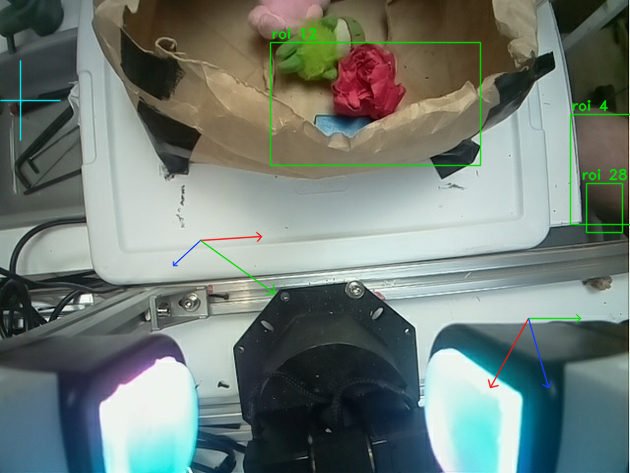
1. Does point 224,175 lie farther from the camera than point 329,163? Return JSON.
{"value": true}
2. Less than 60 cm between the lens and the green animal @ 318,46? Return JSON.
{"value": true}
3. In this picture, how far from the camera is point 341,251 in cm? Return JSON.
{"value_cm": 30.2}
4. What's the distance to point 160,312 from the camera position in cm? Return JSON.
{"value_cm": 30.6}
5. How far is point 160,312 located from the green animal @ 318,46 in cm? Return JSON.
{"value_cm": 27.5}
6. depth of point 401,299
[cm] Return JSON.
{"value_cm": 30.1}
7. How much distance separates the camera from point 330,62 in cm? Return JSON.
{"value_cm": 26.8}
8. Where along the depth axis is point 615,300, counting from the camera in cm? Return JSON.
{"value_cm": 29.8}
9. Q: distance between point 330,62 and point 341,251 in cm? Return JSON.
{"value_cm": 16.3}
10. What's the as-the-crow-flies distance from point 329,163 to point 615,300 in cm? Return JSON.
{"value_cm": 34.2}
